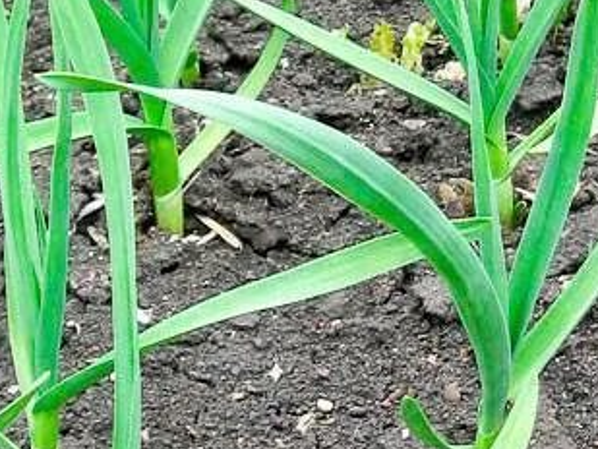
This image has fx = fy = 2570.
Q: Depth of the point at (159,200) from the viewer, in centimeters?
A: roughly 100.3 cm
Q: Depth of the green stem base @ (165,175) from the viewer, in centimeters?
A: roughly 99.5 cm
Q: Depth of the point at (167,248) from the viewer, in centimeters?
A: roughly 100.2 cm
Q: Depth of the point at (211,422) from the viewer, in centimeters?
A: roughly 93.3 cm
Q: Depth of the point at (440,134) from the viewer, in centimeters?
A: roughly 104.8 cm
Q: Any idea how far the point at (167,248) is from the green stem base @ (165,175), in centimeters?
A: roughly 2.9 cm
